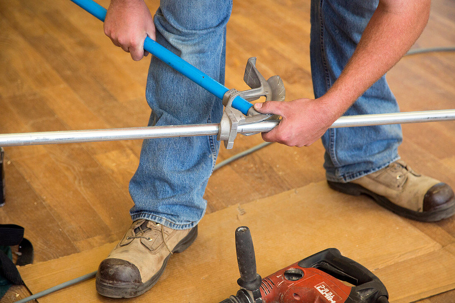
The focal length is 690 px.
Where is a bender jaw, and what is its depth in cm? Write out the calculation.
Position in the image: (249, 95)
Endpoints: (221, 139), (272, 76)
Size in the image = √((272 − 221)² + (139 − 76)²) = 81 px
True size ≈ 15.4 cm
Distance = focal length × true size / size in the image = 690 × 15.4 / 81 = 131.2 cm
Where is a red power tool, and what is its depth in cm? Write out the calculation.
Position in the image: (305, 279)
Endpoints: (240, 272), (385, 287)
Size in the image = √((385 − 240)² + (287 − 272)²) = 146 px
True size ≈ 26.9 cm
Distance = focal length × true size / size in the image = 690 × 26.9 / 146 = 127.1 cm
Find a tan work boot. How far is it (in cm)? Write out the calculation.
Position in the image: (140, 258)
Endpoints: (98, 292), (197, 226)
Size in the image = √((197 − 98)² + (292 − 226)²) = 119 px
True size ≈ 24.3 cm
Distance = focal length × true size / size in the image = 690 × 24.3 / 119 = 140.9 cm
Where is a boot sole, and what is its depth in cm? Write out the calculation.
Position in the image: (149, 283)
Endpoints: (105, 296), (197, 236)
Size in the image = √((197 − 105)² + (296 − 236)²) = 110 px
True size ≈ 22.0 cm
Distance = focal length × true size / size in the image = 690 × 22.0 / 110 = 138.0 cm
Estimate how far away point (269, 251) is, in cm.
152.6
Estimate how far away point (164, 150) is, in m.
1.425
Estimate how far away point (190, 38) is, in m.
1.366
